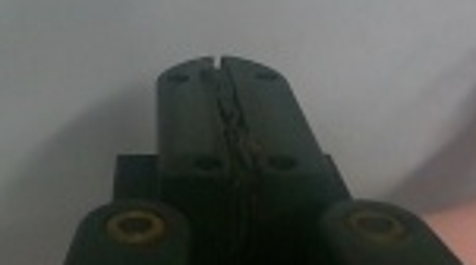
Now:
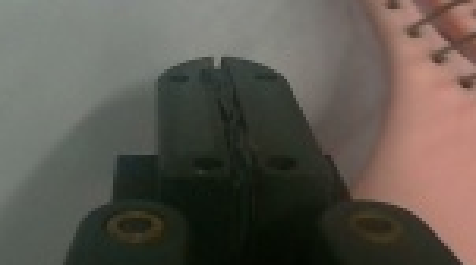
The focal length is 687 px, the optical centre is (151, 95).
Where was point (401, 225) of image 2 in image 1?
on the gripper
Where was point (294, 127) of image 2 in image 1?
on the gripper
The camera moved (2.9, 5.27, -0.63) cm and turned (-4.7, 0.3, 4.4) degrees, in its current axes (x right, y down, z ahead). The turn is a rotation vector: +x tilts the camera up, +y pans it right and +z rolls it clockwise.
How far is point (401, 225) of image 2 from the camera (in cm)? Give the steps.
Match in image 1: it moves with the camera, so can't triangulate
Depth by eye ≈ 7.4 cm
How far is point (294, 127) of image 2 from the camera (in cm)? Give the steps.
Match in image 1: it moves with the camera, so can't triangulate
Depth by eye ≈ 8.6 cm
